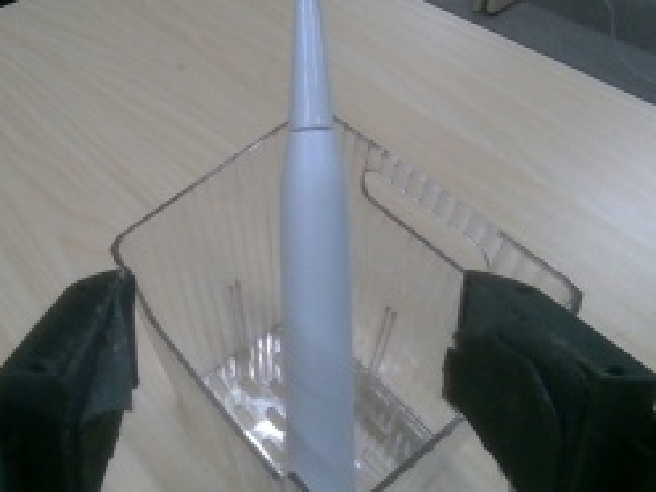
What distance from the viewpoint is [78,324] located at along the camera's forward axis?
0.073 meters

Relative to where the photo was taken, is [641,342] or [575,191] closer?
[641,342]

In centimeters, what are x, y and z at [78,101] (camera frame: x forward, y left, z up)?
(39.2, 17.8, 10.3)

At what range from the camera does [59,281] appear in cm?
28.8

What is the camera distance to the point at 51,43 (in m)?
0.437

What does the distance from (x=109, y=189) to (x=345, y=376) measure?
21.1 centimetres

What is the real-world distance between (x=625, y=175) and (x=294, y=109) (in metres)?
0.263

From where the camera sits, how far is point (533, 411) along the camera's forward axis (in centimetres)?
8.0

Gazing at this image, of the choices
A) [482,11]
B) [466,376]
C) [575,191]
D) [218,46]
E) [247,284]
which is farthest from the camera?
[482,11]

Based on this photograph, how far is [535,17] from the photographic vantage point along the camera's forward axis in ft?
5.833

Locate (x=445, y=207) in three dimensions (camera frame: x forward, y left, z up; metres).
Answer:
(0.186, -0.035, 0.012)

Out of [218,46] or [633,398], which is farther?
[218,46]

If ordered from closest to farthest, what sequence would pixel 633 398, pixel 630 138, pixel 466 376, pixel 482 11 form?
pixel 633 398
pixel 466 376
pixel 630 138
pixel 482 11

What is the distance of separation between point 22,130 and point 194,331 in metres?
0.232

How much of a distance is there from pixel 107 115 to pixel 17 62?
0.355 feet

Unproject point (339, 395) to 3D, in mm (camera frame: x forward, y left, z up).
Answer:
(199, -4, -52)

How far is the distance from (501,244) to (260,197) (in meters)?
0.088

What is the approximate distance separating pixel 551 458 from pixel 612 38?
1.898 m

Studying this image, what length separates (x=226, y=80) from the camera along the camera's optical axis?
41.7 cm

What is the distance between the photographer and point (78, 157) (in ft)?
1.160

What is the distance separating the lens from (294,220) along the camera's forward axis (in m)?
0.194

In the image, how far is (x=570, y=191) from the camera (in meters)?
0.366
